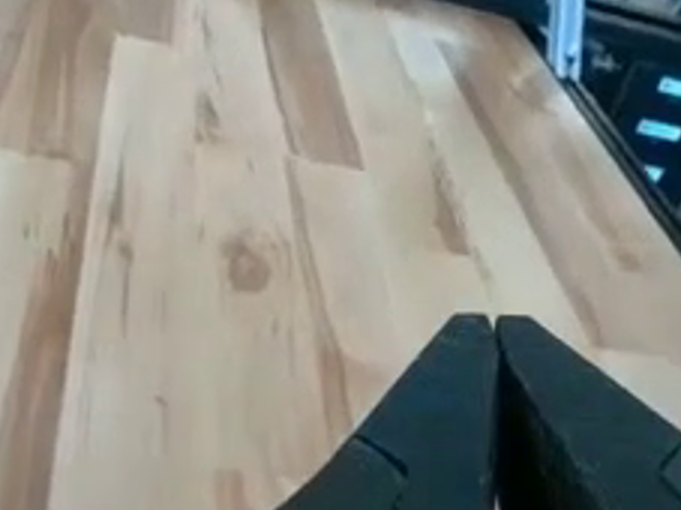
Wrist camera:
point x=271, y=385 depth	35.5 cm
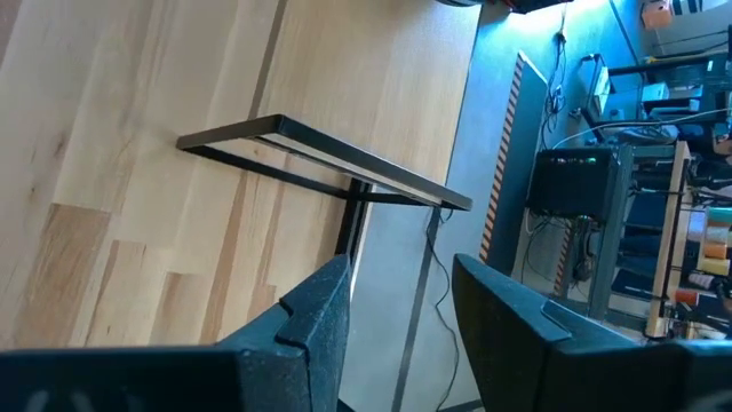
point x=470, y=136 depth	214.3 cm
